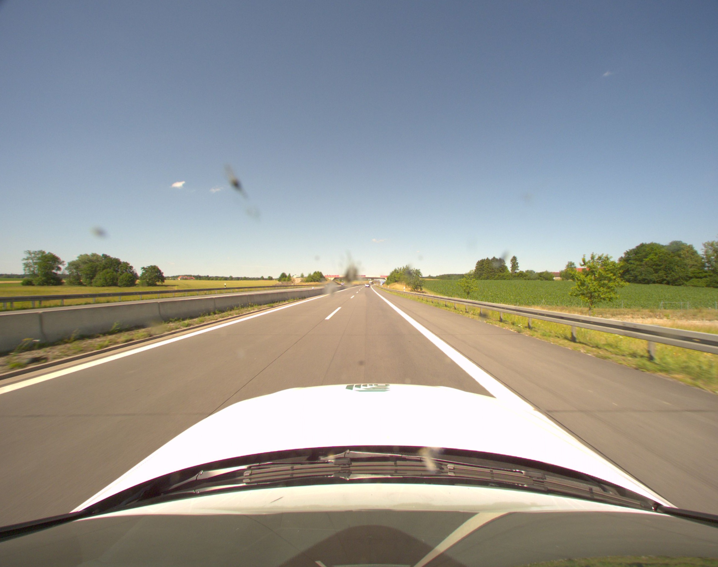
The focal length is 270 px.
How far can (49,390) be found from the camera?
3.93m

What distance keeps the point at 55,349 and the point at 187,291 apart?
26.6 metres

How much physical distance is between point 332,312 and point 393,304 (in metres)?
7.56

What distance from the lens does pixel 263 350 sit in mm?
6288

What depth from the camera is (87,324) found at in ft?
24.3

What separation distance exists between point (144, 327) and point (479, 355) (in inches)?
401

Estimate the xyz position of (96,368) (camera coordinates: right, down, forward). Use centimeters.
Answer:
(-497, 159, 500)

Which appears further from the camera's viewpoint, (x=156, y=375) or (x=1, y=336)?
(x=1, y=336)

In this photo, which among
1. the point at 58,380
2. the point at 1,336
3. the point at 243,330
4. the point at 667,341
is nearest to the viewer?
the point at 58,380

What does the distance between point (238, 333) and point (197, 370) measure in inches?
146

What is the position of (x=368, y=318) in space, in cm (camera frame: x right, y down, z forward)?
(21, 160, 1195)

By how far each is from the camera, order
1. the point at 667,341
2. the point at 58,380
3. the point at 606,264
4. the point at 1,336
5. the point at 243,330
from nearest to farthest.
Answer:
the point at 58,380
the point at 667,341
the point at 1,336
the point at 243,330
the point at 606,264

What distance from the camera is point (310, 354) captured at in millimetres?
5797

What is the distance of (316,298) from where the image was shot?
2830 cm

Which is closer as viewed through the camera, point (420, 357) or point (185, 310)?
point (420, 357)

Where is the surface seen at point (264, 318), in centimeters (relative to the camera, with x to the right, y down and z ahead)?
(-438, 160, 1179)

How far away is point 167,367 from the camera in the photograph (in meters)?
5.01

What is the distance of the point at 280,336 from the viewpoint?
7.81 metres

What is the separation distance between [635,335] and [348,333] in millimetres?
6615

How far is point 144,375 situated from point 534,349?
7.69 meters

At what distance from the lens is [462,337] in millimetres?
7451

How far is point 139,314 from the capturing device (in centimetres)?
909

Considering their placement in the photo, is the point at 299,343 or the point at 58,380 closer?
the point at 58,380
